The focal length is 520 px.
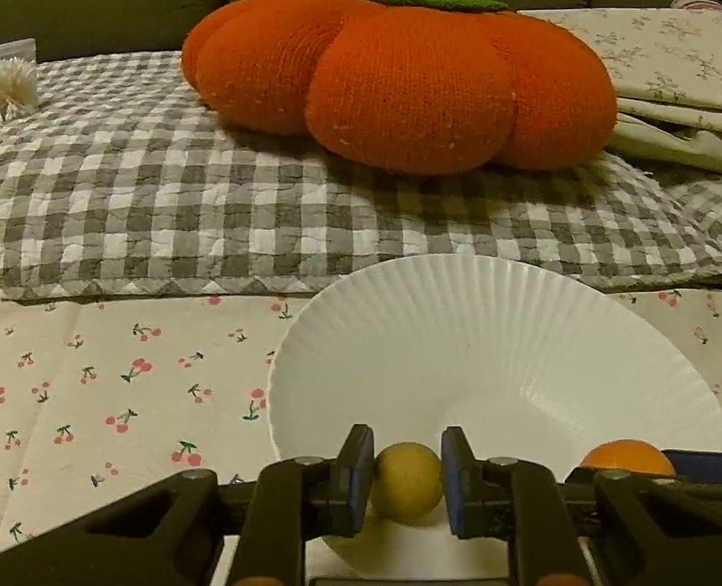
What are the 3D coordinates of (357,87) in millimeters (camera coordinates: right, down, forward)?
(-4, -119, 283)

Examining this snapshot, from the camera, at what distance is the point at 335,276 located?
1.001 ft

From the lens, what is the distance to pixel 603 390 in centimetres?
24.3

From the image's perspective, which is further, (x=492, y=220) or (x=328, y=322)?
(x=492, y=220)

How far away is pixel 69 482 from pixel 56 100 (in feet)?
1.447

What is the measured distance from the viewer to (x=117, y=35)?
66.8cm

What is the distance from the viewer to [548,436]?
23.3 centimetres

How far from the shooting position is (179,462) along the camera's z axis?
0.212 meters

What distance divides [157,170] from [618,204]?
34.2 centimetres

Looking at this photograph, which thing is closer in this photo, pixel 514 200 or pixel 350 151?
pixel 350 151

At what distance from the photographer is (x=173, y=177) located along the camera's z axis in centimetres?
31.3

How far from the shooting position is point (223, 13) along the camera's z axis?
0.366m

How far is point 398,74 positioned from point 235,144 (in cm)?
12.7

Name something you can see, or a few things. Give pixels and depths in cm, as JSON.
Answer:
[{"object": "grey checked blanket", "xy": [139, 197], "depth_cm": 30.4}, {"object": "small yellow-green fruit", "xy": [407, 483], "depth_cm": 13.9}, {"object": "white ribbed plate", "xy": [487, 329], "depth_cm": 26.7}, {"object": "orange pumpkin cushion", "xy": [403, 73], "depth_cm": 28.3}, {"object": "cherry-print tablecloth", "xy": [35, 392], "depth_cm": 23.5}]

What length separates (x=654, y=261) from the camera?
0.338 metres

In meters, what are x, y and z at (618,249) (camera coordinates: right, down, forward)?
(0.183, -0.033, 0.338)

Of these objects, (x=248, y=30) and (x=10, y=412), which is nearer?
(x=10, y=412)

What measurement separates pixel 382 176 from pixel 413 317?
0.124 m
